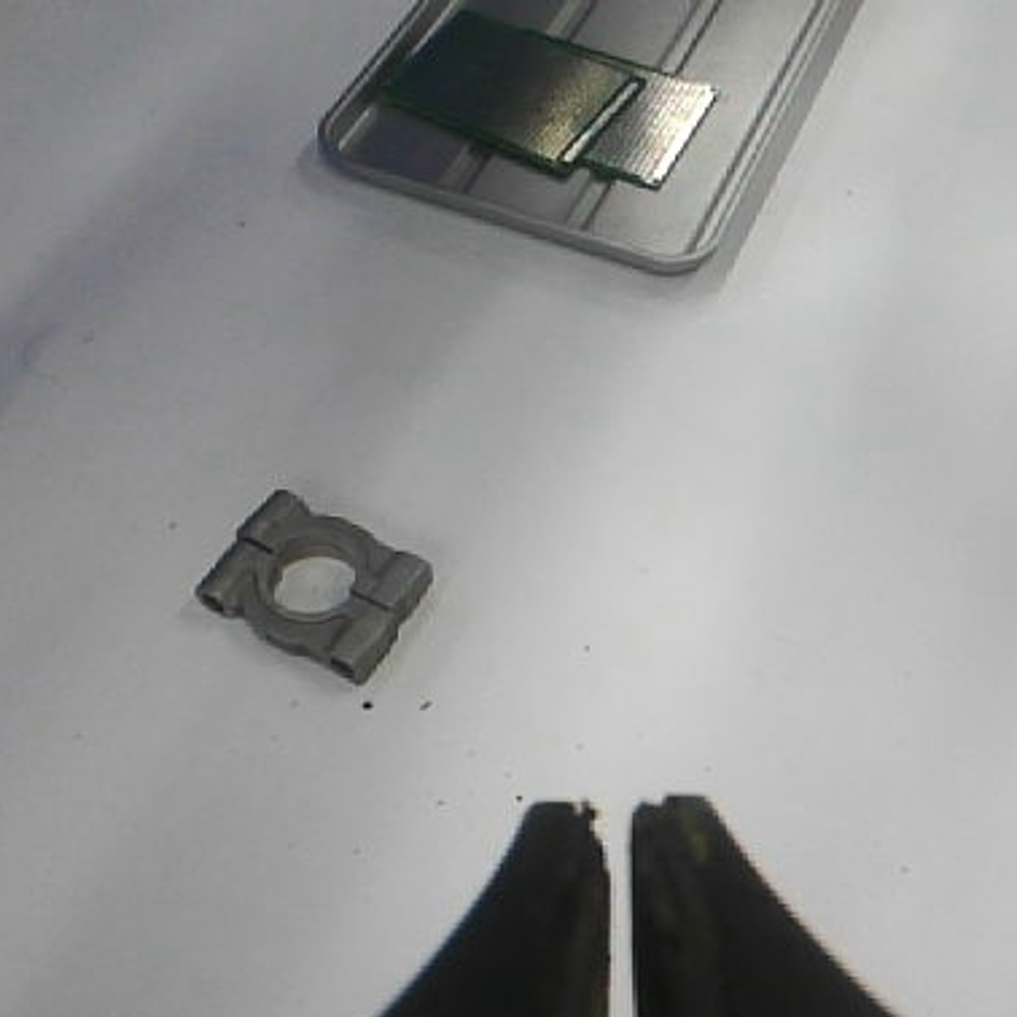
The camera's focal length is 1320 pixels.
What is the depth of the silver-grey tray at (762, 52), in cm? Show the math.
True size ≈ 16.8 cm
Edges: (321, 135), (789, 135)
Apparent size = 789 - 321 = 468 px
Distance = focal length * true size / apparent size = 1320 * 16.8 / 468 = 47.4 cm
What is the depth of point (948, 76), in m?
0.506
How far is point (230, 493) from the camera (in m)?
0.384
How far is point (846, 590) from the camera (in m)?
0.376
